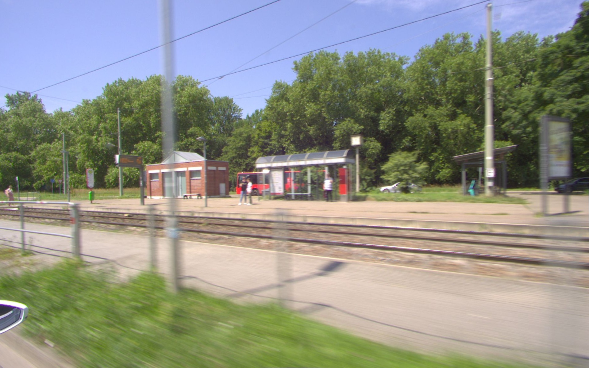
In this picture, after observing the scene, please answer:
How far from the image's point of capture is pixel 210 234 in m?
9.15

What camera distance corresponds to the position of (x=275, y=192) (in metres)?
22.0

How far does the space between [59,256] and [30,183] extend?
94.0m

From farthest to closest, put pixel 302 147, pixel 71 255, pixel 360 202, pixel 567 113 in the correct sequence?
pixel 302 147, pixel 567 113, pixel 360 202, pixel 71 255

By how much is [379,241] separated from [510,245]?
2.79 meters

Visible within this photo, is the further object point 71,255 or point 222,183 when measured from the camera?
point 222,183

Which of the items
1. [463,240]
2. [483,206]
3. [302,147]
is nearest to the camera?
[463,240]

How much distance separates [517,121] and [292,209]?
76.5 feet

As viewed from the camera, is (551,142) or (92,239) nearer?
(92,239)

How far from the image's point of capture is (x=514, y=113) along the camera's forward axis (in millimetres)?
26904

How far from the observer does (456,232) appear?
842 cm

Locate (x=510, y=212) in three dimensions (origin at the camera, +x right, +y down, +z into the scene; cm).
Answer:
(801, 83, 1121)

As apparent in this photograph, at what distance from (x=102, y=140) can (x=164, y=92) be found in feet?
215

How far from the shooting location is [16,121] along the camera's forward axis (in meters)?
77.1

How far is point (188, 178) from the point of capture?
1084 inches

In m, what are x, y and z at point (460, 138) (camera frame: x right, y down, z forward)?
(21.95, -6.49, 40.04)

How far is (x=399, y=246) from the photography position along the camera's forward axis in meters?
7.04

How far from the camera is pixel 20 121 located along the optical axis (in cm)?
7802

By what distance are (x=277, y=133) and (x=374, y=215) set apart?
139ft

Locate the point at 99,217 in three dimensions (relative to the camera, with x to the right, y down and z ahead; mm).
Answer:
(-9714, 1358, 14976)

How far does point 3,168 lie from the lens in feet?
238

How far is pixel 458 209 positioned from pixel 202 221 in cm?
1071

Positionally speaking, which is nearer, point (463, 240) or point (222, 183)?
point (463, 240)
